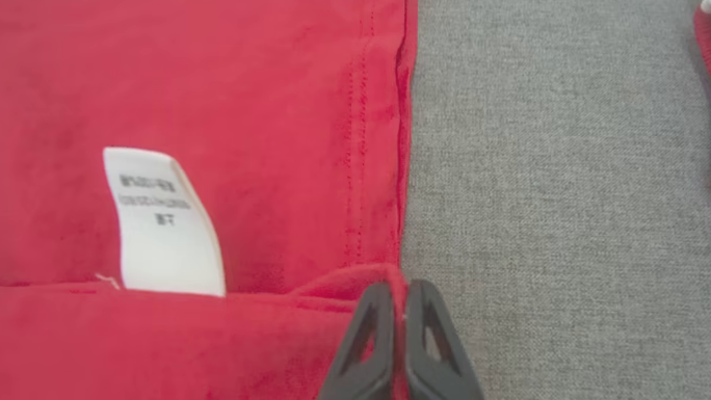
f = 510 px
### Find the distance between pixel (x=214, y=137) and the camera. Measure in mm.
186 mm.

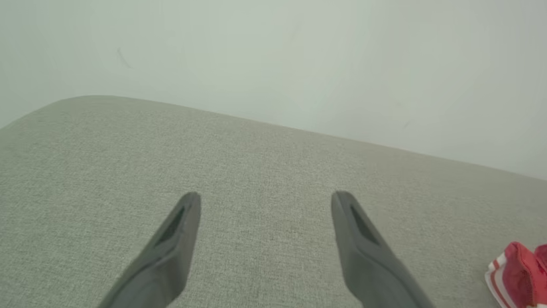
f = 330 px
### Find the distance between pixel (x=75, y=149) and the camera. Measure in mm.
335 mm.

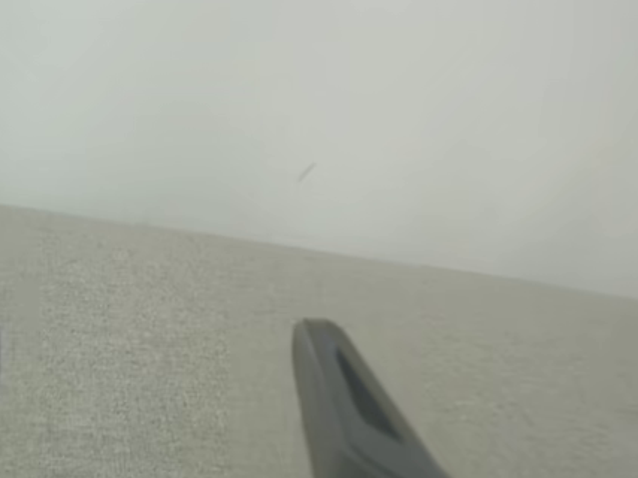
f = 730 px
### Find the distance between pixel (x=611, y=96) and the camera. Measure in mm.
696 mm.

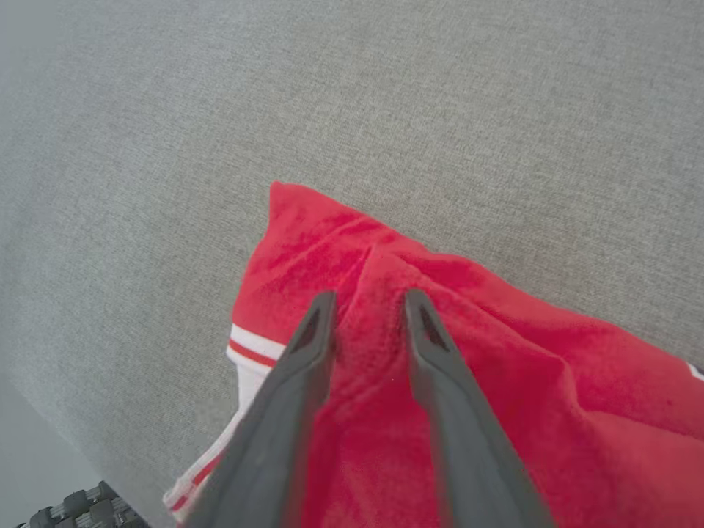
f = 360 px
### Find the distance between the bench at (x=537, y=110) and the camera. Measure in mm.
151 mm.

